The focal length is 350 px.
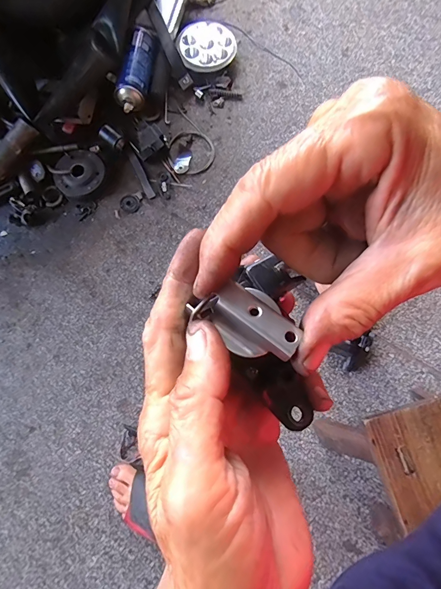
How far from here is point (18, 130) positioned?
679 mm

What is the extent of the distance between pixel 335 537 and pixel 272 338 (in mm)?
633

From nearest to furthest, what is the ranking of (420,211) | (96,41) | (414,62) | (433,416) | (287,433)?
(420,211), (433,416), (287,433), (96,41), (414,62)

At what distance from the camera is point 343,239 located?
13.8 centimetres

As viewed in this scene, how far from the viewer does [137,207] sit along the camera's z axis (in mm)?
725

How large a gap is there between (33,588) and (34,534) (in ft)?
0.256

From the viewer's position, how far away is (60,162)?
0.711 metres

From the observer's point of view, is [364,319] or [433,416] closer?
[364,319]

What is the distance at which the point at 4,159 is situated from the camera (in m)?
0.689

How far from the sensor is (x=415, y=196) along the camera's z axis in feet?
0.377

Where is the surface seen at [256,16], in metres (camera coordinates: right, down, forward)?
(0.084, -0.658, 0.826)

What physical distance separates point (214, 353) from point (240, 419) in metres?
0.067

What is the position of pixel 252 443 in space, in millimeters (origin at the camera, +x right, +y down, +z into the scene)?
(16, 73, 171)

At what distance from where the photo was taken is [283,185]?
11.0 cm

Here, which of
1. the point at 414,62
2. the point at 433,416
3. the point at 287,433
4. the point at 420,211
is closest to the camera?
the point at 420,211

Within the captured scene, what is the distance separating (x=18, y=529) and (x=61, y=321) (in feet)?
1.194

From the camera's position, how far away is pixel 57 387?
0.652 meters

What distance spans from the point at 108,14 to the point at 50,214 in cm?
40.9

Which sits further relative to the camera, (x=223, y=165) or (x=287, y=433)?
(x=223, y=165)

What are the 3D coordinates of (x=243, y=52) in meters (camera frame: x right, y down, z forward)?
(0.052, -0.557, 0.803)

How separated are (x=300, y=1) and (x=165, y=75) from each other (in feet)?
1.273

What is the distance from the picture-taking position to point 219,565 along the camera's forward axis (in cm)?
10.8

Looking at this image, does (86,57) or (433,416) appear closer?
(433,416)
